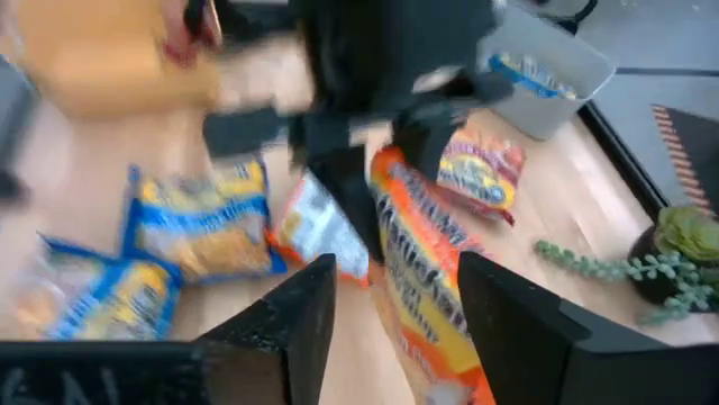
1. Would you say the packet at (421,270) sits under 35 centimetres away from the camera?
yep
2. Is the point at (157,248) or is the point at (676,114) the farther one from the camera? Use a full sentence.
Of the two, the point at (157,248) and the point at (676,114), the farther is the point at (676,114).
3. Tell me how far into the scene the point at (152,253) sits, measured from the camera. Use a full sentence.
The point at (152,253) has a depth from the camera of 30.2 centimetres.
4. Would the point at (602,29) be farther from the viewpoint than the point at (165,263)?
yep
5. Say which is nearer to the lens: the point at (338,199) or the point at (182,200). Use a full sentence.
Between the point at (338,199) and the point at (182,200), the one that comes first in depth is the point at (338,199).
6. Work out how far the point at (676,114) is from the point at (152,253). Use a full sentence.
The point at (676,114) and the point at (152,253) are 279.3 centimetres apart.
